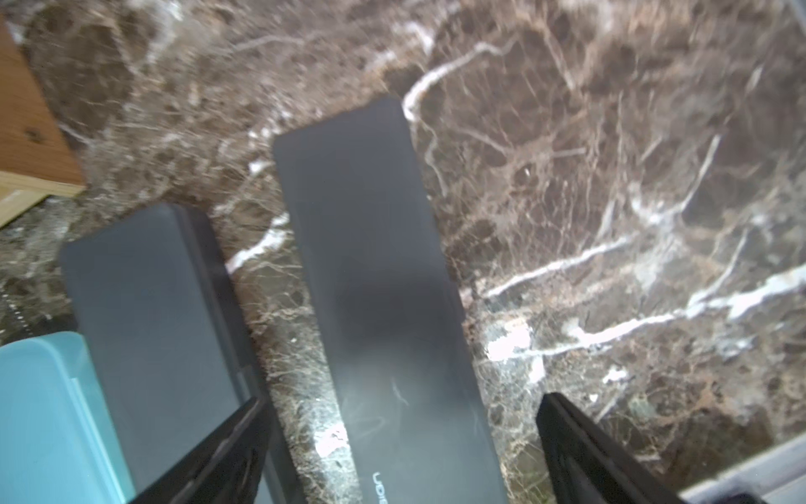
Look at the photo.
Prompt: To grab the black case @ x=362, y=244, do I steer left or right? Answer in a sentence.
Response: In this image, the black case @ x=362, y=244 sits on the gripper's left.

Prompt: find the forward offset of the black case @ x=362, y=244 from the fingertips along the gripper's axis
Use millimeters. Answer in a sentence.
Response: In the pointing direction, the distance still to close between the jaws and the black case @ x=362, y=244 is 67mm.

Prompt: I'm the arm. In my wrist camera, how far is the black case @ x=362, y=244 above or below where I'm pointing, in millimeters? Answer in a sentence.
Response: For the arm to point straight at the black case @ x=362, y=244, its up/down shift in the gripper's own frame is 27mm up.

